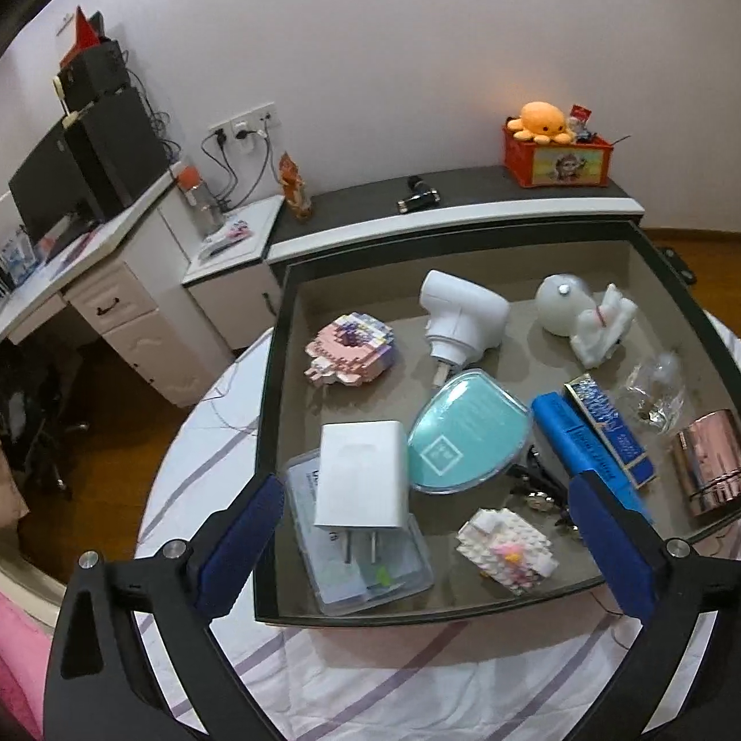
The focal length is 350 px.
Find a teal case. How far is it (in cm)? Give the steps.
Position in the image: (469, 437)
Opposite edges: (419, 490), (505, 391)
Apparent size = √((505 − 419)² + (490 − 391)²) = 131 px
Real size ≈ 6.7 cm
Depth = focal length × real size ÷ apparent size = 350 × 6.7 ÷ 131 = 17.9 cm
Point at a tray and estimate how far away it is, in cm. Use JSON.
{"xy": [271, 408], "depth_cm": 18.3}
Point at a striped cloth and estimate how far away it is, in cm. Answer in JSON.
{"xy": [374, 672], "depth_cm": 13.7}
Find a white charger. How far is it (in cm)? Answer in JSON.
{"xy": [363, 474], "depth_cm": 14.7}
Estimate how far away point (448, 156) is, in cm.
107.2
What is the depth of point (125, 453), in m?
1.063
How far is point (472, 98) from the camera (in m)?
0.899
